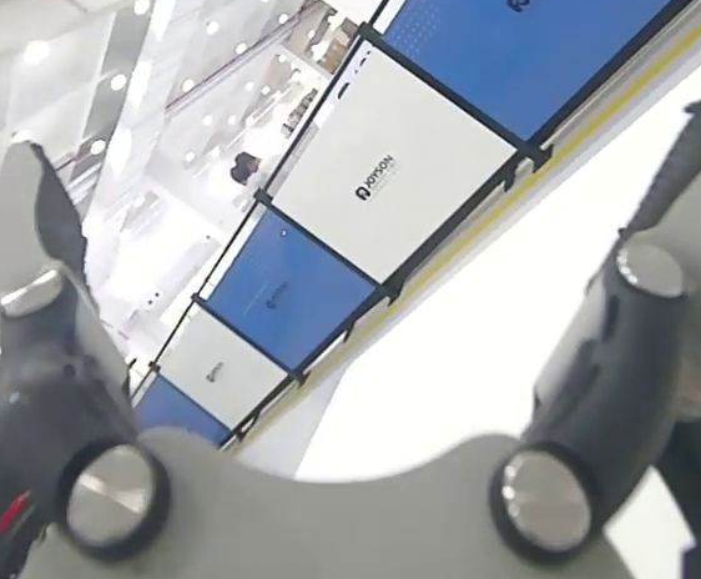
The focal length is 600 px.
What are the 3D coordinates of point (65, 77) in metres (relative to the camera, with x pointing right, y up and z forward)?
(-4.031, 2.979, 7.427)

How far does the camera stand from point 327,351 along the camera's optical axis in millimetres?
4334

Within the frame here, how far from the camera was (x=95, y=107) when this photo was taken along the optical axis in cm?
841.1

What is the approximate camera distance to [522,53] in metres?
2.316

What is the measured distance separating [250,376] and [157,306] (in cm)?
435.8

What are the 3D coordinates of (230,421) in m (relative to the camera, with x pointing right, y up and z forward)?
(-0.982, -0.999, 5.274)

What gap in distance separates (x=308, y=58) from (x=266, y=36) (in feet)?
3.116

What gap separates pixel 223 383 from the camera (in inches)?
194.86

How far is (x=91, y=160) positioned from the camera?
28.640 feet

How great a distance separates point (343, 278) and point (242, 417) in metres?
1.999

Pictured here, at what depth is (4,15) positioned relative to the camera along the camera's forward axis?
20.184ft

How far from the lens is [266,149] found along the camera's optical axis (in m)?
9.064

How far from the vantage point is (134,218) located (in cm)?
866.6

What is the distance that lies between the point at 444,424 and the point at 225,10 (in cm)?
954.0

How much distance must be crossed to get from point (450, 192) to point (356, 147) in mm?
565

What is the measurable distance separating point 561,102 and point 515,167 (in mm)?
429

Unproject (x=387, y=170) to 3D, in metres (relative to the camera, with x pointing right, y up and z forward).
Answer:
(0.229, 0.673, 3.033)

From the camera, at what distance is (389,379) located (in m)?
0.763
